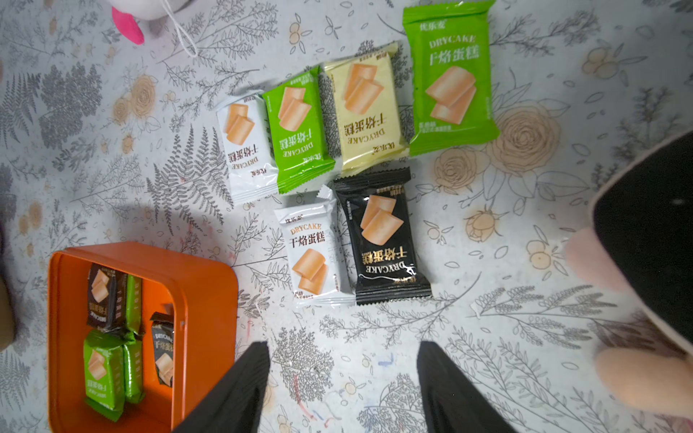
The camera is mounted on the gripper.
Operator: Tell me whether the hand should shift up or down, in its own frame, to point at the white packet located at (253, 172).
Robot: To aim directly at the white packet located at (253, 172), the end effector must shift, in its own frame, up.
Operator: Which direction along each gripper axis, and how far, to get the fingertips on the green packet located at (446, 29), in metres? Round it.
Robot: In the gripper's frame, the offset from the fingertips to the green packet located at (446, 29) is 0.06 m to the right, 0.12 m up and 0.12 m forward.
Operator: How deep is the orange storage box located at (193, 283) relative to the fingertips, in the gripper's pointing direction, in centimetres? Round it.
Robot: About 9 cm along the axis.
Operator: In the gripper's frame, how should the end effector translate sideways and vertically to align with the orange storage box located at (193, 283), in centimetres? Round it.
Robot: The in-plane displacement from the gripper axis to the orange storage box located at (193, 283) amounts to 12 cm to the left and 4 cm down.
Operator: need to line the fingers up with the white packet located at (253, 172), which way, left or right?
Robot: For the white packet located at (253, 172), it's left.
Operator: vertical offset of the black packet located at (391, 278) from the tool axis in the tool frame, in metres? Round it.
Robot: The TCP, moving up or down in the gripper's own frame to center on the black packet located at (391, 278), needs to go 0.02 m down.
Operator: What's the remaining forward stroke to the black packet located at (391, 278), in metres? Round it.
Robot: Roughly 0.07 m.
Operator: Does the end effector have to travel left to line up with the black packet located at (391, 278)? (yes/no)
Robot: No
